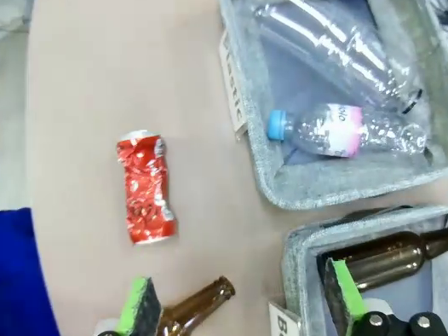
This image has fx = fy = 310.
1. Estimate how far from the lens the brown bottle at 381,261 is.
roughly 29.9cm
2. Estimate how far from the lens the red can at 140,148 is.
roughly 32.6cm
3. Does the red can at 140,148 measure less than 6cm from side to side? Return a boolean.
true
4. How far does the red can at 140,148 extend at its longest?
roughly 12.2cm
